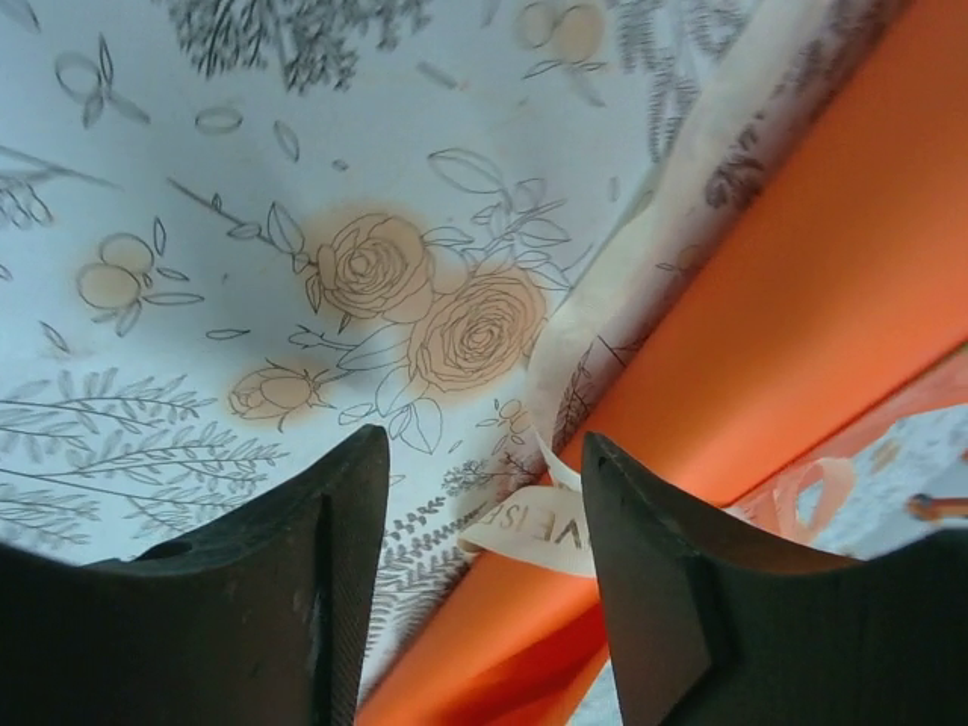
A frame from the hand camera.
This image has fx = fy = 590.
How far away does the orange paper seen at (832, 295) sit from the point where this was shot?
[A] 0.15 metres [B] 0.34 metres
=> A
what sideways move puts the gripper in line with the orange paper seen at (832, 295)?
[A] right by 0.09 metres [B] left by 0.09 metres
=> A
How far is the sheer cream-white printed ribbon displaced sideways from the gripper fingers? No need to be exact.
=> right by 0.02 metres
So how far away from us is the sheer cream-white printed ribbon in this picture?
[A] 0.10 metres [B] 0.19 metres [C] 0.03 metres [D] 0.06 metres
=> B
